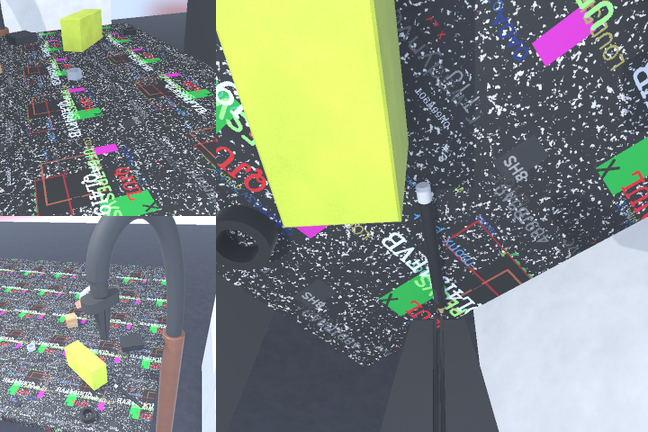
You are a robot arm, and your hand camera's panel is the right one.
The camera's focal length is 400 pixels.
* **gripper advance to level with the pen:** 16.5 cm
* **the block at (321, 103) horizontal offset from tool tip:** 4.7 cm to the left
* **hand lateral shift for the roll of tape:** 16.1 cm to the left
* **the pen side-to-side offset from the jaws:** 0.5 cm to the left
